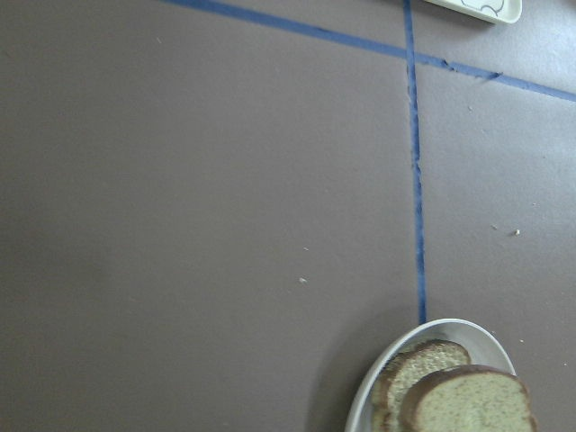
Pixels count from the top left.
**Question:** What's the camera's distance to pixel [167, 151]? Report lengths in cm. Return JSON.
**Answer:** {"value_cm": 27.5}

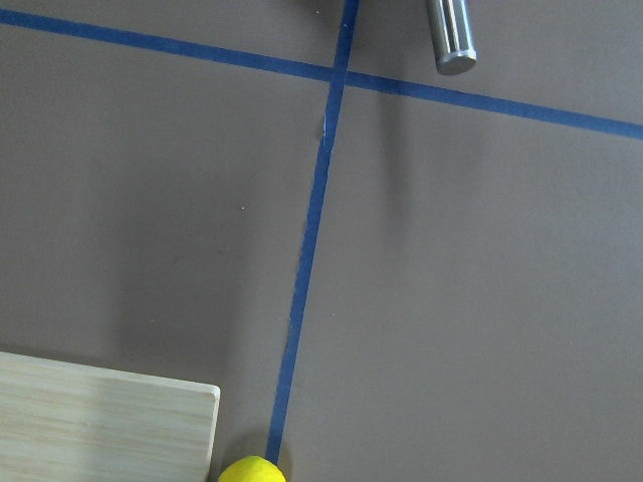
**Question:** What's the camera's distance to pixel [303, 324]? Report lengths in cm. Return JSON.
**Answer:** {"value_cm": 34.4}

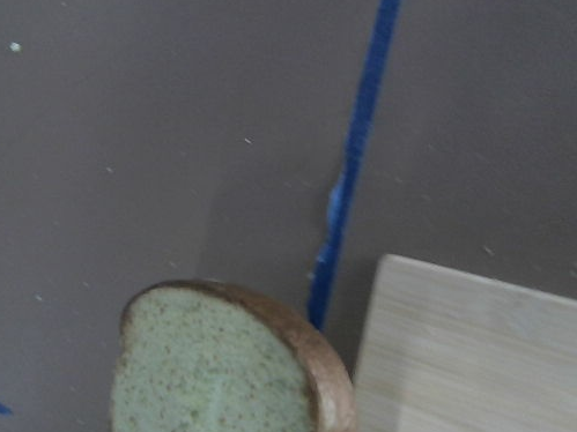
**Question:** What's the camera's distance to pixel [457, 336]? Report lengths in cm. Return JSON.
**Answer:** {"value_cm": 20.4}

